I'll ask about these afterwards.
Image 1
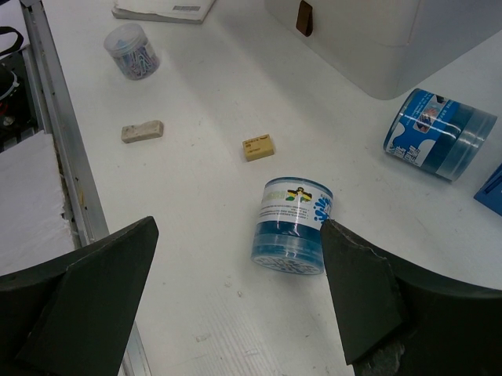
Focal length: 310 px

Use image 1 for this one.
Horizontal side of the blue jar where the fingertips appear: left
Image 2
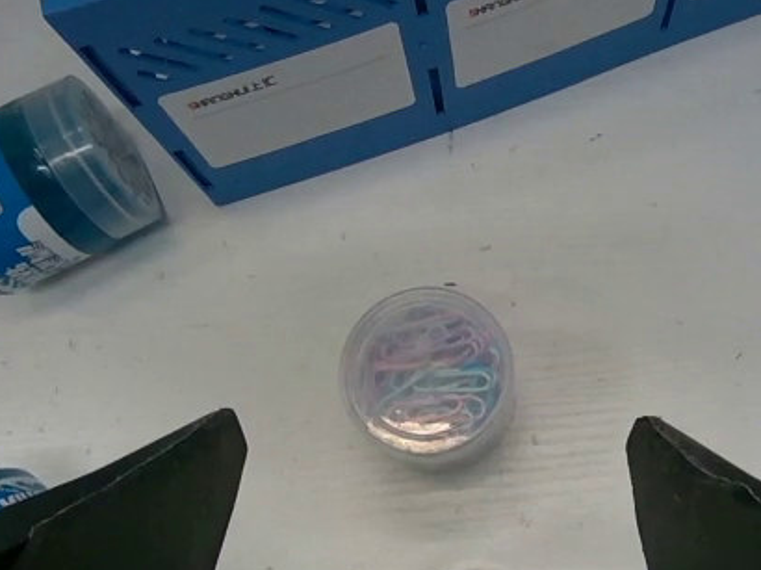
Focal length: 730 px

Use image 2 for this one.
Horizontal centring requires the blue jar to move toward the right.
